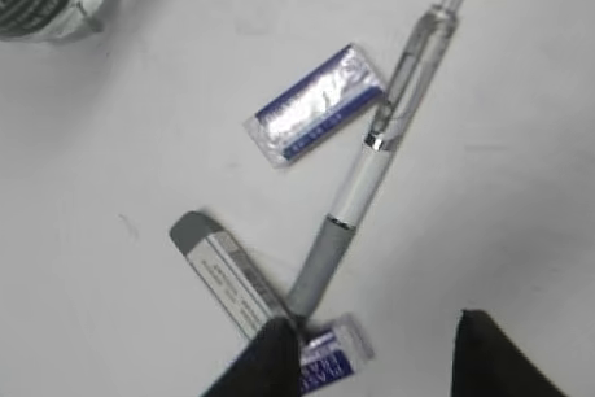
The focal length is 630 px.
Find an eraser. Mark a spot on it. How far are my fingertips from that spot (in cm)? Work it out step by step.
Where the fingertips would meet: at (378, 367), depth ≈ 12.1 cm
Eraser: at (337, 358), depth ≈ 23.7 cm
Forward = object depth - fingertip depth = 23.7 - 12.1 = 11.6 cm
Right of the fingertips ≈ -1.6 cm
Down from the fingertips ≈ 2.1 cm
Distance = √(forward² + right² + down²) = √(11.6² + (-1.6)² + 2.1²) = 11.9 cm
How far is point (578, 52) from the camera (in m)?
0.22
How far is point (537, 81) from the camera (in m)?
0.22
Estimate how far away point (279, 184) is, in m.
0.23
